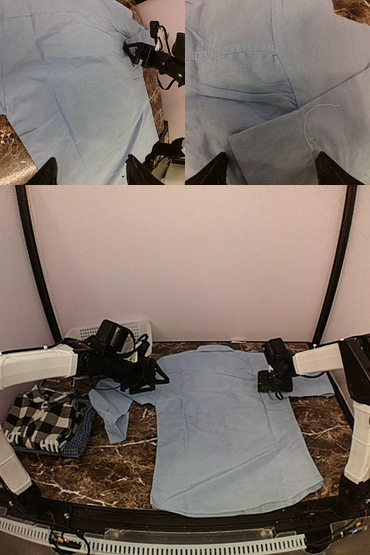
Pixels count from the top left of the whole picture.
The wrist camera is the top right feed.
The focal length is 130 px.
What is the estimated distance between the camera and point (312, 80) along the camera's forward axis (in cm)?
11.0

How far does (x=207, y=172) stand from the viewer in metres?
0.061

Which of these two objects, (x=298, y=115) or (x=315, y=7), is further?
(x=315, y=7)

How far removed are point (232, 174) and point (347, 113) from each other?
113 mm

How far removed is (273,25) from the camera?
0.118m

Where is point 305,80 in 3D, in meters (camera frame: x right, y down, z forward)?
(0.023, -0.010, 0.109)

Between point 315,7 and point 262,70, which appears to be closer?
point 262,70

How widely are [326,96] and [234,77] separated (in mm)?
79

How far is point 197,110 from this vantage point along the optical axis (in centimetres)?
9.7

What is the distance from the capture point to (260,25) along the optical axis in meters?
0.116

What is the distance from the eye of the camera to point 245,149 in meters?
0.094

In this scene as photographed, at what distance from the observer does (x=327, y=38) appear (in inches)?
4.77

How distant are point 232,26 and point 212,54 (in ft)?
0.113

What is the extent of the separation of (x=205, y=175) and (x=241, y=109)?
0.056m

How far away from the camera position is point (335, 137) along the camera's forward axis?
0.103 m

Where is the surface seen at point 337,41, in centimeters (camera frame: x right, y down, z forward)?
(6.3, -5.3, 12.2)
